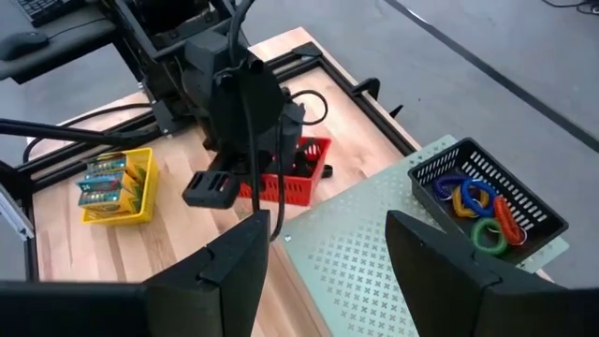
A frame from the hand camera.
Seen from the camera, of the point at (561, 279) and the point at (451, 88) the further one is the point at (451, 88).
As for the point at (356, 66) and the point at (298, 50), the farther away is the point at (356, 66).
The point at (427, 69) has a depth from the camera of 2.0 metres.
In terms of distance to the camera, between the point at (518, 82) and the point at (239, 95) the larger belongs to the point at (518, 82).
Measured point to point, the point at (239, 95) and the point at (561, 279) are 1.7 metres apart.
